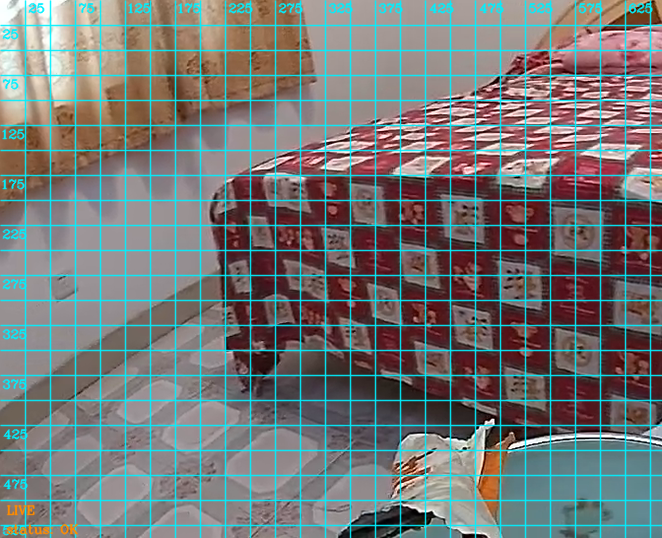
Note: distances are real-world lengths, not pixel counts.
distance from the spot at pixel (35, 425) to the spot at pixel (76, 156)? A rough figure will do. 0.9 m or so.
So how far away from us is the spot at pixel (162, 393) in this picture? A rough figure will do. Somewhere near 1.8 m.
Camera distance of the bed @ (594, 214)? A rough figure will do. 0.8 m.
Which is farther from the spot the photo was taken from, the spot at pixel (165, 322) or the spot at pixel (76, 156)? The spot at pixel (165, 322), I'd say.
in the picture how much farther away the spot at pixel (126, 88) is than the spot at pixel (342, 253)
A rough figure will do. Around 0.8 m, I think.
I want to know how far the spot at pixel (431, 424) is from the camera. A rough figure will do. Maybe 1.3 m.
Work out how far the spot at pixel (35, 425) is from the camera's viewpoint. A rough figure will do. Close to 1.9 m.
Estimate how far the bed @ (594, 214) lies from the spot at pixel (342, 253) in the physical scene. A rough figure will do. It comes to 0.5 m.
